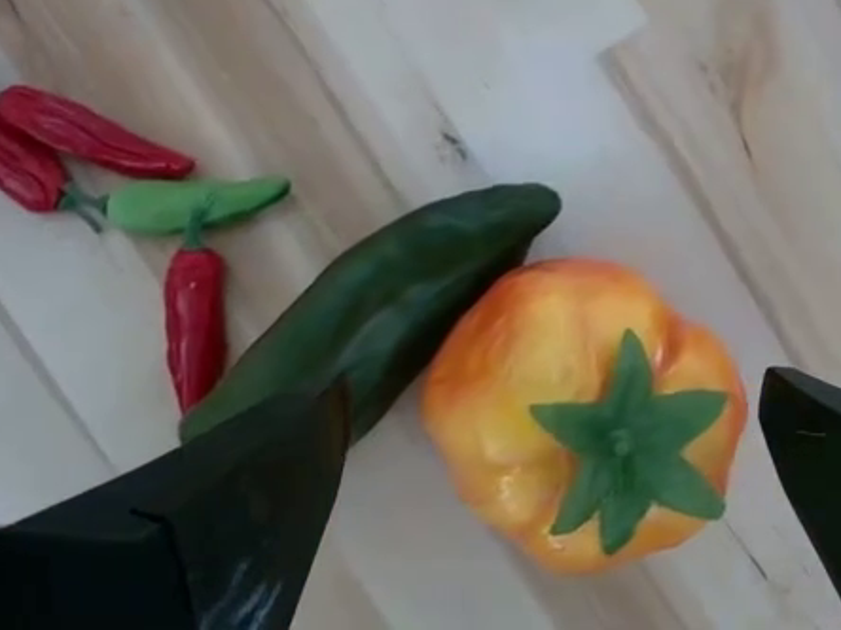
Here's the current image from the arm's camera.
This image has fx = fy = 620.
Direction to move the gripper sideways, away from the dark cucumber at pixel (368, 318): right.
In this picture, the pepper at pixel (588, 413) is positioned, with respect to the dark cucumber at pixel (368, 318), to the right.
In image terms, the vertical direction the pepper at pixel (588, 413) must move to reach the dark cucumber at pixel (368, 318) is up.
